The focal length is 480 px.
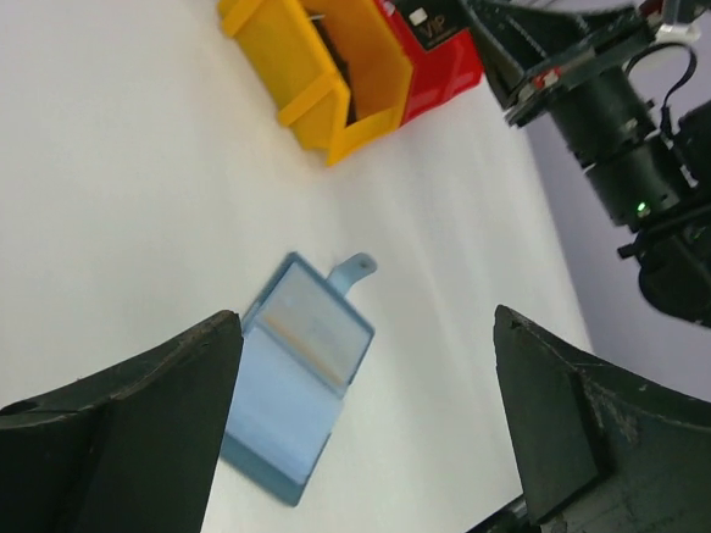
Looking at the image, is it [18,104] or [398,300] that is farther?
[398,300]

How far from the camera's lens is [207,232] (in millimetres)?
343

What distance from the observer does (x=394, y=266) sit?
0.469m

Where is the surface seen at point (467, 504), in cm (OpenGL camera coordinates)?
(10.4, -22.0, -44.0)

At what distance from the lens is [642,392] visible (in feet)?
0.267

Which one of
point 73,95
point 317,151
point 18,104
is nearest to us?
point 18,104

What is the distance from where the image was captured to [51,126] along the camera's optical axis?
29.2cm

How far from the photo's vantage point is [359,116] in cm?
49.7

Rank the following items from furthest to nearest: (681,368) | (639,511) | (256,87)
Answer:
(681,368), (256,87), (639,511)

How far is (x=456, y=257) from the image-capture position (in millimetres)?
547

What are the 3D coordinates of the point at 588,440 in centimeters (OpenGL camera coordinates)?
(4.1, -3.1, -8.3)

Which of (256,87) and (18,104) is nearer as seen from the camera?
(18,104)

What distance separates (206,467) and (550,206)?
0.815 meters

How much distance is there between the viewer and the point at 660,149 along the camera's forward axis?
0.320 meters

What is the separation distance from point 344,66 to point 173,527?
1.484 ft

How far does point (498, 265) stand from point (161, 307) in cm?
42.9

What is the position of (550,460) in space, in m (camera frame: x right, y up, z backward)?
(0.042, -0.042, -0.101)

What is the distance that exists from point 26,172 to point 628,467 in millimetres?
321

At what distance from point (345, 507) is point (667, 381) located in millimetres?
598

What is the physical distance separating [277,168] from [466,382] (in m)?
0.285

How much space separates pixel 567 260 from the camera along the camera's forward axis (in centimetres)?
80.0

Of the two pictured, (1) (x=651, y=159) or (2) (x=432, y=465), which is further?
(2) (x=432, y=465)

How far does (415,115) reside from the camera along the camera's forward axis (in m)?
0.528
